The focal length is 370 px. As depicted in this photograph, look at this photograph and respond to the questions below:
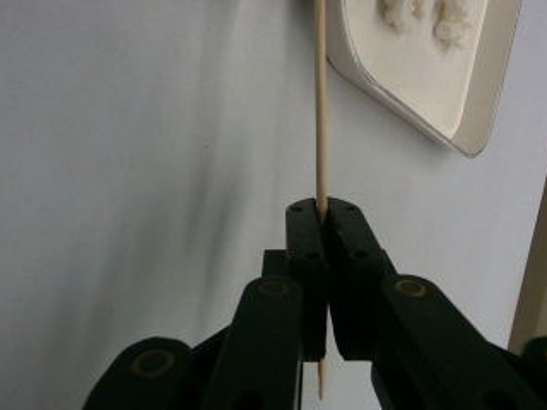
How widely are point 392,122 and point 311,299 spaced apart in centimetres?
13.0

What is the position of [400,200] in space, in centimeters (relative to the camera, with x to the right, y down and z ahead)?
(6.7, -0.2, 19.4)

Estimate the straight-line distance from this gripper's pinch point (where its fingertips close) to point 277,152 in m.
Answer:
0.035

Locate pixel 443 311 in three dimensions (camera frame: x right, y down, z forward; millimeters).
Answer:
(29, 18, 61)

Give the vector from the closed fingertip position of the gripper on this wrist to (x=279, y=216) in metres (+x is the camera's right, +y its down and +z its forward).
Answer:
(-0.011, -0.002, 0.026)

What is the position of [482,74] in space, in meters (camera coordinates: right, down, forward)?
(0.127, -0.079, 0.219)

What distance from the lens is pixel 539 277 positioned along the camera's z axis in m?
1.125

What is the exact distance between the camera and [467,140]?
21.3 cm

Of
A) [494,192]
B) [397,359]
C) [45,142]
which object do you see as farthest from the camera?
[494,192]

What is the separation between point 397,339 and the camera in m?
0.061

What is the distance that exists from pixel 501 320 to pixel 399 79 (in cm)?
29.3

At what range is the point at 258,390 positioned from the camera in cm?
4.7

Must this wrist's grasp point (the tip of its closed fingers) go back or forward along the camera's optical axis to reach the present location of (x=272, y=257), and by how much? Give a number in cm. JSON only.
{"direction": "back", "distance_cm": 2.4}

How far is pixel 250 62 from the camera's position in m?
0.120

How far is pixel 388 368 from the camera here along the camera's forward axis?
2.68 inches

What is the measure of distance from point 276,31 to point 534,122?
311 millimetres

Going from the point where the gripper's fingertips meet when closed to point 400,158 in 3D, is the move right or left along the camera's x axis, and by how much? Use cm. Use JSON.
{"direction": "right", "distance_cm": 5.2}

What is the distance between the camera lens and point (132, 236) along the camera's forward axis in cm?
10.3

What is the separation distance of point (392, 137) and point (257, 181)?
0.086 meters

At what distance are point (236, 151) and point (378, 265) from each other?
0.066 m

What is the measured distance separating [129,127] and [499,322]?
377 millimetres

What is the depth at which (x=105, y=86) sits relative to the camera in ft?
0.306

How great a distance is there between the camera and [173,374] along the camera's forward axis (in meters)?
0.052

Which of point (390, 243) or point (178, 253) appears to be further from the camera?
point (390, 243)

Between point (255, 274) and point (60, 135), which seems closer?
point (60, 135)

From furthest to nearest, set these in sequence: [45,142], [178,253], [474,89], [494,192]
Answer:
[494,192] > [474,89] > [178,253] > [45,142]

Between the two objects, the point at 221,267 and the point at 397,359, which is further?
the point at 221,267
